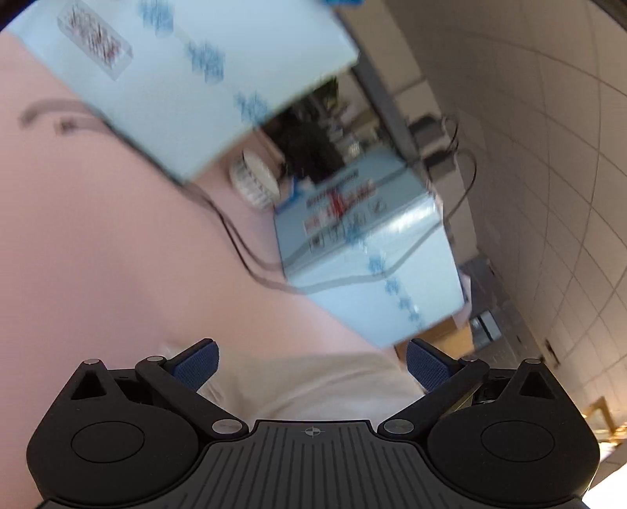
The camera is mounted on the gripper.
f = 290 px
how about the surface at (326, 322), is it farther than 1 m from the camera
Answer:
No
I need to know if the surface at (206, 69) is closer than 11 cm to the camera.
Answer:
No
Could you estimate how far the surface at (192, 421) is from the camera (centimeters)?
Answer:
6.2 cm
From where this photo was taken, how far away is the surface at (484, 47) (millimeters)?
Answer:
1770 mm
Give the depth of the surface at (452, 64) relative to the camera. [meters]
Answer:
2.525 m
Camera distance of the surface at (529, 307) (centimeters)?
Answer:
453.6 cm
